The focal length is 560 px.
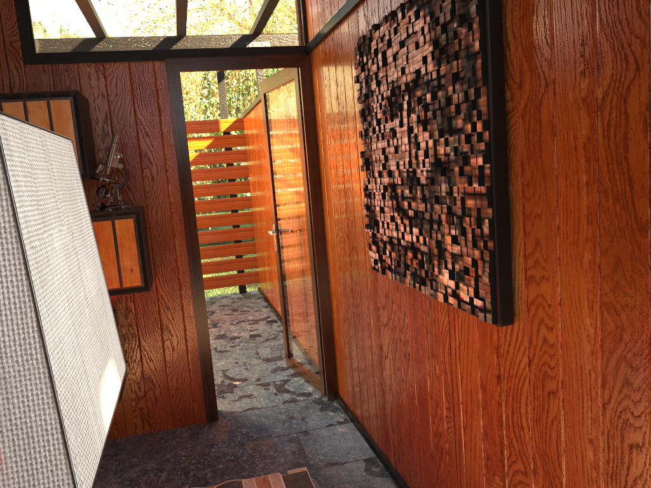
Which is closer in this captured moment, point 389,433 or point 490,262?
point 490,262

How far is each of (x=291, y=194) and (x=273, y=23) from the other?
0.97 metres

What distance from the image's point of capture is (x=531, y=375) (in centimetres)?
132

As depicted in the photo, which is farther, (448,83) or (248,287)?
(248,287)

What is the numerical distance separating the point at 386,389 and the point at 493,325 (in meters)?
1.01

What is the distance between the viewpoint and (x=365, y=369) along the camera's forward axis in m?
2.65

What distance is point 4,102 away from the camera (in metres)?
2.39

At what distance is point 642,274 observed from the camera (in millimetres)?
962

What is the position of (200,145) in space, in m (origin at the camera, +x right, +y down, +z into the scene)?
(-1.34, -1.05, 6.05)

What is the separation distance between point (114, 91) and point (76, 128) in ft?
1.26

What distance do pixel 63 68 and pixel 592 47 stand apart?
2.49m

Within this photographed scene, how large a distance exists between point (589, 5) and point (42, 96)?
224 cm

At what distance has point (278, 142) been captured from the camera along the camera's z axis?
349 cm

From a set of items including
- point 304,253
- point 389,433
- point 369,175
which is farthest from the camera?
point 304,253

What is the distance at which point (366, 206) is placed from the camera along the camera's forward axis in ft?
7.03

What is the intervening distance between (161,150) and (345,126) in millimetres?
987

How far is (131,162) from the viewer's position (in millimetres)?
2842

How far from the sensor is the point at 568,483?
123cm

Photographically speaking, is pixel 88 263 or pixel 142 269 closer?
pixel 88 263

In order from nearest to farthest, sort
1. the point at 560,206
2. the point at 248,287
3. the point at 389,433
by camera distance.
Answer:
the point at 560,206, the point at 389,433, the point at 248,287

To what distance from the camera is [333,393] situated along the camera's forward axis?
128 inches

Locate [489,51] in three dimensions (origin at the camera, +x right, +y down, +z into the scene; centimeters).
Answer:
(37, -43, 125)

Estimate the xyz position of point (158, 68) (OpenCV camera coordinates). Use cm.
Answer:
(-84, -88, 283)
